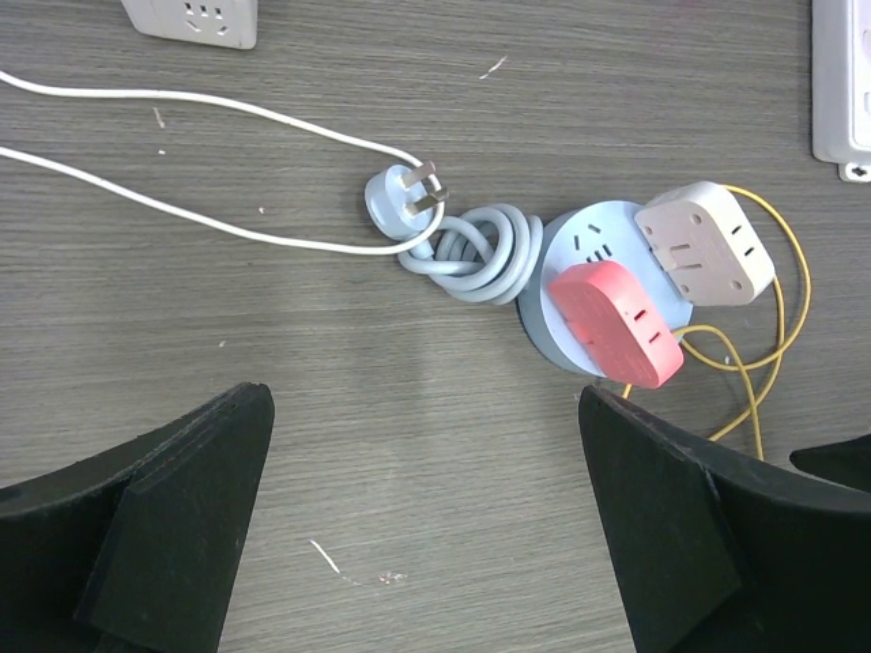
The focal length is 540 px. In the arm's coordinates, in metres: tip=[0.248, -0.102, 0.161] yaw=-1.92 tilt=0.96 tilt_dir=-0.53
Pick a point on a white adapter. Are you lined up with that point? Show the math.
White adapter: pixel (702, 238)
Spot straight below the gripper: (360, 379)
Error right in the image ≈ 0.155 m
Error up in the image ≈ 0.069 m
Image right, in the arm's axes = (cos(yaw), sin(yaw)) = (cos(-1.92), sin(-1.92)) = (-0.342, -0.940)
Image up, in the arm's axes = (-sin(yaw), cos(yaw)) = (0.940, -0.342)
Move = error right · image right + error up · image up = 0.155 · (-0.342, -0.940) + 0.069 · (0.940, -0.342) = (0.012, -0.169) m
Goal = tip + move = (0.248, -0.102) + (0.012, -0.169) = (0.260, -0.271) m
Distance to move = √(0.012² + (-0.169)²) = 0.169 m
Lined up (within 0.02 m)? 0.169 ≥ 0.02, so no
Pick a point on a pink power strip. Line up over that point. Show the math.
Pink power strip: pixel (606, 306)
Spot straight below the gripper: (360, 379)
Error right in the image ≈ 0.099 m
Error up in the image ≈ 0.034 m
Image right, in the arm's axes = (cos(yaw), sin(yaw)) = (cos(-1.92), sin(-1.92)) = (-0.342, -0.940)
Image up, in the arm's axes = (-sin(yaw), cos(yaw)) = (0.940, -0.342)
Move = error right · image right + error up · image up = 0.099 · (-0.342, -0.940) + 0.034 · (0.940, -0.342) = (-0.002, -0.105) m
Goal = tip + move = (0.248, -0.102) + (-0.002, -0.105) = (0.246, -0.207) m
Distance to move = √((-0.002)² + (-0.105)²) = 0.105 m
Lined up before the move (within 0.02 m)? 0.105 ≥ 0.02, so no
